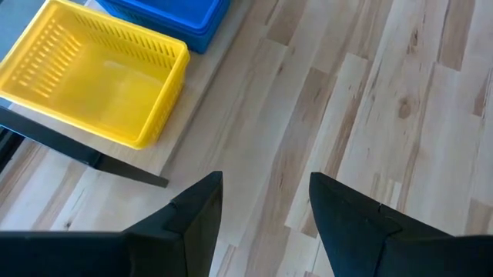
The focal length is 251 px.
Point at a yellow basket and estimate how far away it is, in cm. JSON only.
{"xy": [93, 85], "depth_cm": 30.8}
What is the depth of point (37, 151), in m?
0.333
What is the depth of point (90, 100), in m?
0.302
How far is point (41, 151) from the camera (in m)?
0.334
